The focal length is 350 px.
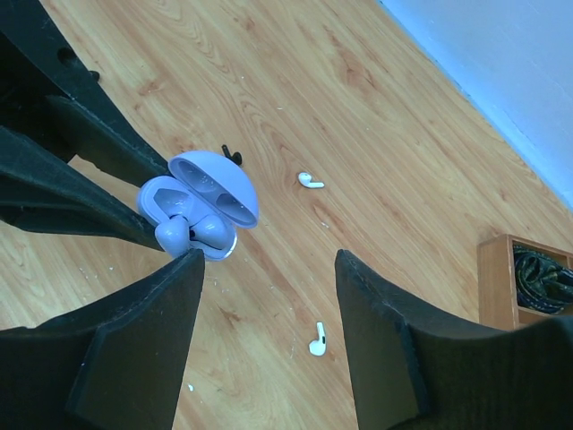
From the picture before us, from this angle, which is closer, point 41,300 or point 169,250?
point 169,250

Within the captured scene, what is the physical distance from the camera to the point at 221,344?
33.4 cm

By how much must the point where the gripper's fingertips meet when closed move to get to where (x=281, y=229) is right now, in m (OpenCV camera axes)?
(0.004, 0.000, 0.244)

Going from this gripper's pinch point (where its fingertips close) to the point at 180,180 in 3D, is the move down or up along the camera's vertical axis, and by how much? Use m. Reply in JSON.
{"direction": "up", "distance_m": 0.034}

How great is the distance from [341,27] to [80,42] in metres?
0.371

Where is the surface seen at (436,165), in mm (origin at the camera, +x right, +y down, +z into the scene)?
(216, -67, 491)

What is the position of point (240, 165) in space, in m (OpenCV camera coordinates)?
(-0.051, -0.056, 0.409)

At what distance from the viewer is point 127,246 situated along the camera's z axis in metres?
0.343

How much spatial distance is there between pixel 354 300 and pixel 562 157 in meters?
0.596

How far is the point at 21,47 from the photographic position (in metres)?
0.127

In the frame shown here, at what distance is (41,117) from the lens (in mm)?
163

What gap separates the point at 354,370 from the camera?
4.42 inches

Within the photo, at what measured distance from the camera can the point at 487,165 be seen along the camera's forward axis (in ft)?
1.701

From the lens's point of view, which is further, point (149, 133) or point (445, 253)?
point (445, 253)

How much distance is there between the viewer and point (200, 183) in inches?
6.03

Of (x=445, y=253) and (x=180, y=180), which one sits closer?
(x=180, y=180)

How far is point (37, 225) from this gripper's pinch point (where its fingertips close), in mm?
116

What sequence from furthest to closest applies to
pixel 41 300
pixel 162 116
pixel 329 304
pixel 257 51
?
pixel 257 51 → pixel 162 116 → pixel 329 304 → pixel 41 300

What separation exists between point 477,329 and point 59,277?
35.1 cm

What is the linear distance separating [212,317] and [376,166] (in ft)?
0.921

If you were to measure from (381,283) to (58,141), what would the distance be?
17.3 cm

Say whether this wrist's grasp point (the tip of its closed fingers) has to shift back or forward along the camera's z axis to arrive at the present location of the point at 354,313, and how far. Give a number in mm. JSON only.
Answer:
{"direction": "back", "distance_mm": 36}

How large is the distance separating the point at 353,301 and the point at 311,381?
0.266 meters

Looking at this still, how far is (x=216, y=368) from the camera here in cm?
32.4

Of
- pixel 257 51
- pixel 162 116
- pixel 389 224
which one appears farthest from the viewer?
pixel 257 51

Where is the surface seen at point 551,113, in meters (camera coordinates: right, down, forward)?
(0.398, -0.147, 0.511)

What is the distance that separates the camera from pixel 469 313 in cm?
41.8
